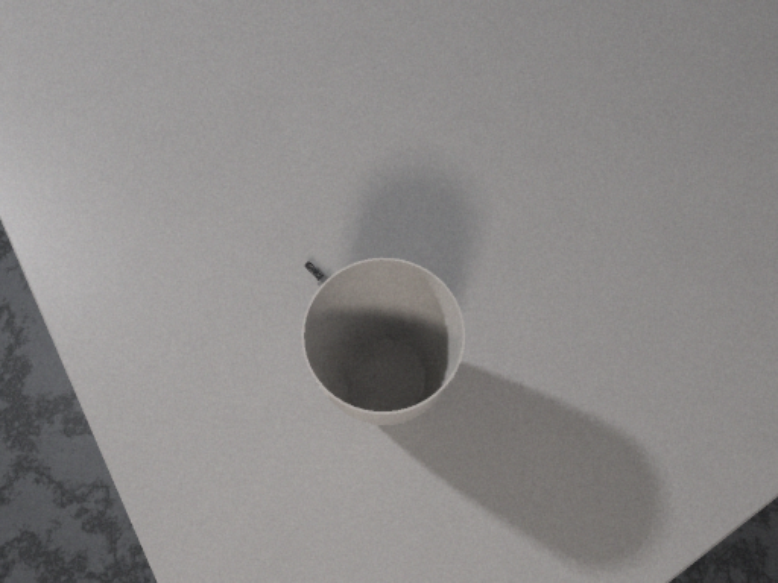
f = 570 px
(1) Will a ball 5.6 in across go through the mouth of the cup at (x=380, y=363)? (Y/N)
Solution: N.
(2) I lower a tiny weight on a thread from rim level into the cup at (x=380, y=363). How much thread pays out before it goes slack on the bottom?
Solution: Approximately 4.3 in.
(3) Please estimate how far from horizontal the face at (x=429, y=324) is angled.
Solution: Approximately 82 deg.
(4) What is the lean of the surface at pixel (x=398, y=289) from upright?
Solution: Approximately 4 deg.
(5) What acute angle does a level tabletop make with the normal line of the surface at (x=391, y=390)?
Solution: Approximately 90 deg.
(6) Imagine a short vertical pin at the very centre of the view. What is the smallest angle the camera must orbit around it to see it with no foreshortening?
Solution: Approximately 69 deg.
